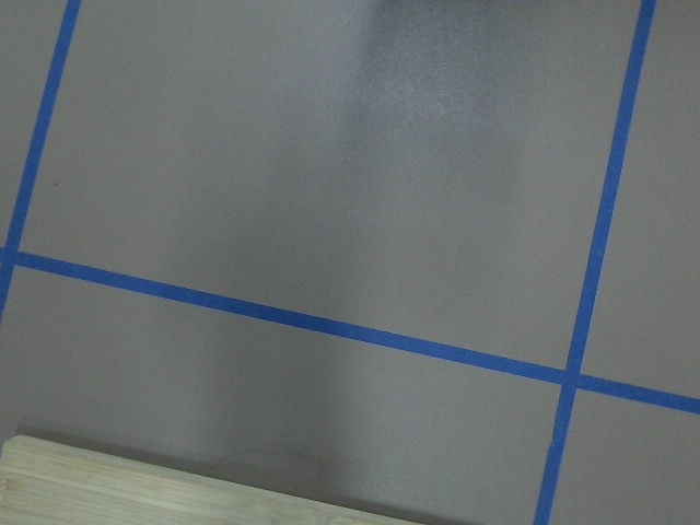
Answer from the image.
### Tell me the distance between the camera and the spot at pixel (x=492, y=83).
35.7 cm

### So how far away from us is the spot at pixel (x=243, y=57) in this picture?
36.2 cm

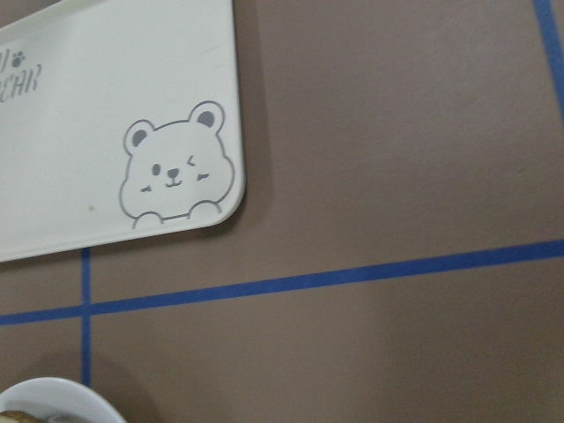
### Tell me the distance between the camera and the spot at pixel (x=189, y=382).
32.1 cm

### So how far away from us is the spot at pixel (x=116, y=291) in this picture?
36.0 cm

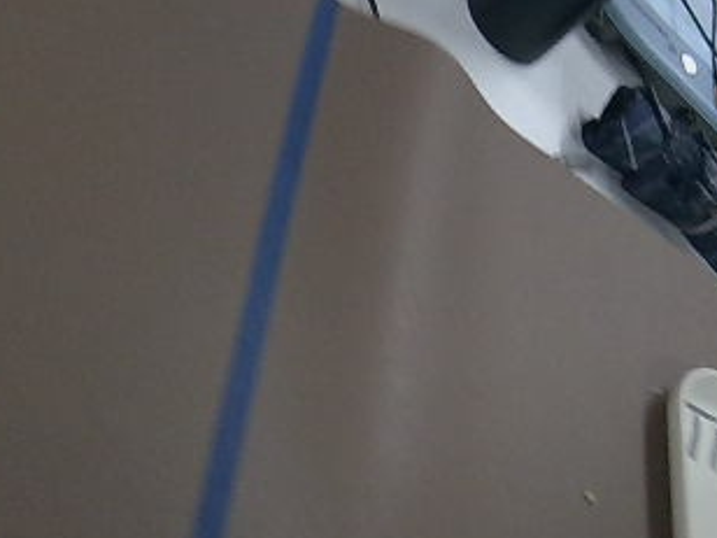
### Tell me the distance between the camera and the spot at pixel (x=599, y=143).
71.1 cm

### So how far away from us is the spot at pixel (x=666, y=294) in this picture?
52.8 cm

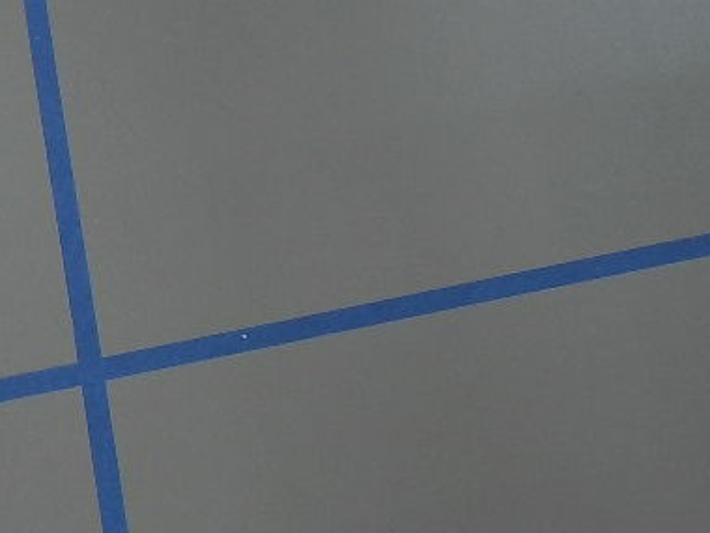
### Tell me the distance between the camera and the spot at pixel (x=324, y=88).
40.2 cm

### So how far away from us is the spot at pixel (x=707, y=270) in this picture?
38.9 cm

